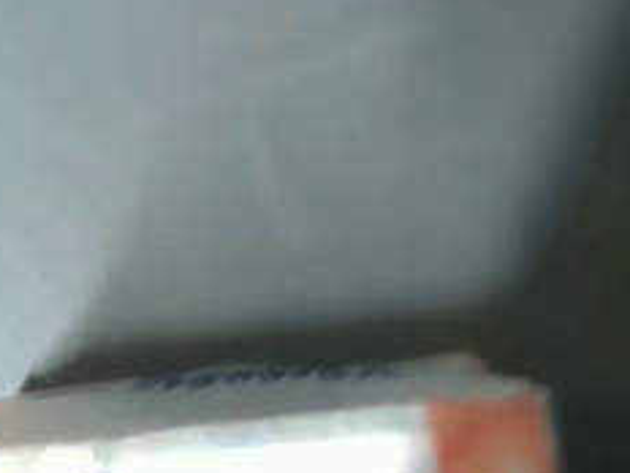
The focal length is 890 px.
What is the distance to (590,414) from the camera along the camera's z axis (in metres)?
0.099

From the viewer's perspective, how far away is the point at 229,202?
0.095m

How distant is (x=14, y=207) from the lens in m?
0.093

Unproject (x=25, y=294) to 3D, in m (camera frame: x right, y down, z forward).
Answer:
(-0.030, 0.006, 0.093)

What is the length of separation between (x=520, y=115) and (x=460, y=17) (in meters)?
0.012

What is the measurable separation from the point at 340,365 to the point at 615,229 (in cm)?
3.5

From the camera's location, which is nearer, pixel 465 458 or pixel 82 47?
pixel 465 458

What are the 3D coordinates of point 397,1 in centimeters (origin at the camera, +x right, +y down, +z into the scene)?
(0.9, -2.5, 9.8)

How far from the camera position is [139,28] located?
0.095m

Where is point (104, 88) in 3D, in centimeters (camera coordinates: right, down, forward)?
(-2.2, -1.5, 9.5)

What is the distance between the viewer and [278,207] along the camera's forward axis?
0.315ft

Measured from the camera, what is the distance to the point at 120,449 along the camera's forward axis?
0.209 feet

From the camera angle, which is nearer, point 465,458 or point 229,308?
point 465,458

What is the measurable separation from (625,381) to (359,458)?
0.156 ft

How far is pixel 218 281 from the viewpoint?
0.312 ft

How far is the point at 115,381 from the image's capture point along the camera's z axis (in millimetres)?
91

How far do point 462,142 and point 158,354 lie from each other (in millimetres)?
40

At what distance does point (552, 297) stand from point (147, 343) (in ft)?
0.147

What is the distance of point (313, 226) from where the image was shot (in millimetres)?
96

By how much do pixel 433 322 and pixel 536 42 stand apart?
33 millimetres
